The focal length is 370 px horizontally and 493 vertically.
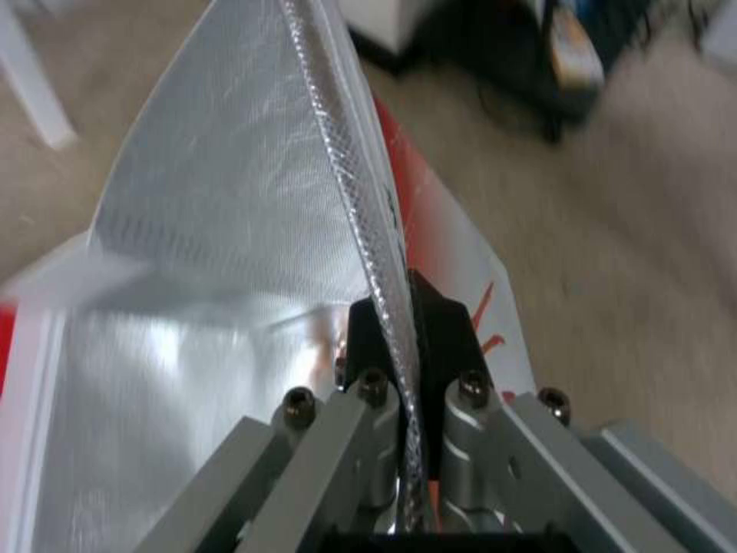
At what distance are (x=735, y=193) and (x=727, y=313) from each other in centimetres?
26.8

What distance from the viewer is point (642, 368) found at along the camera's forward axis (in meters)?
0.57

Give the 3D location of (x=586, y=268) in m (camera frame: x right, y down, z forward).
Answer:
(0.387, -0.011, 0.660)

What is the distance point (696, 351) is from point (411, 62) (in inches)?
28.12

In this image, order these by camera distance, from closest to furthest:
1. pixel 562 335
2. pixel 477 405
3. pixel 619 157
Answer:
1. pixel 477 405
2. pixel 562 335
3. pixel 619 157

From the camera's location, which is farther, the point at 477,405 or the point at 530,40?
the point at 530,40

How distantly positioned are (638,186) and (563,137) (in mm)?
166

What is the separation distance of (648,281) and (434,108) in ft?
1.63

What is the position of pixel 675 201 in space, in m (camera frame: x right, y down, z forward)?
(0.618, -0.114, 0.741)

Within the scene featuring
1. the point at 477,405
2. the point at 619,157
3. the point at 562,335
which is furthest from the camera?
the point at 619,157

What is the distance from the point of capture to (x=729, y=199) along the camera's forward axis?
0.74 m

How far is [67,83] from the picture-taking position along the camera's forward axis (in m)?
0.88

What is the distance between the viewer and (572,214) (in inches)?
28.34

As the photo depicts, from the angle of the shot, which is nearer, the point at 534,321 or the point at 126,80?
the point at 534,321

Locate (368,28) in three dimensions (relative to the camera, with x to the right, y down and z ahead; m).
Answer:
(-0.005, -0.447, 0.887)

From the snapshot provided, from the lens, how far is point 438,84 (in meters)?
0.89

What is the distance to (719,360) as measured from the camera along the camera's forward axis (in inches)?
22.62

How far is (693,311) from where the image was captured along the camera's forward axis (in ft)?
2.03

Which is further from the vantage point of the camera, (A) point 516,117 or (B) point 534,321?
(A) point 516,117

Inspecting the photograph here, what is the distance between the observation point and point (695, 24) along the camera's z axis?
102.8 cm

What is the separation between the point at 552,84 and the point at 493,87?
0.12 metres

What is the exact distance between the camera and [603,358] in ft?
1.89
